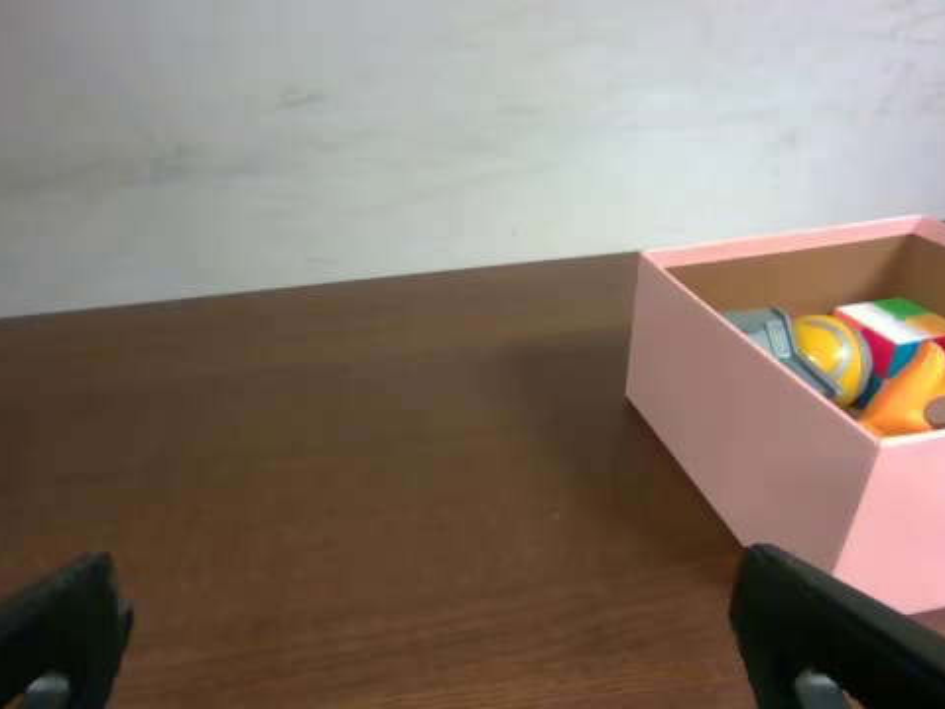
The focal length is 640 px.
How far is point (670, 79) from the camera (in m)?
0.567
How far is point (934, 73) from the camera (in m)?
0.587
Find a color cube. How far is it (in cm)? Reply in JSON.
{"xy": [894, 322], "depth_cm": 38.4}
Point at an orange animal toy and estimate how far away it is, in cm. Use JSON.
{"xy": [912, 406], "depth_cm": 28.6}
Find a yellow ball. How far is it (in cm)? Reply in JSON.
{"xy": [833, 347], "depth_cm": 36.1}
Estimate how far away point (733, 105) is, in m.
0.584
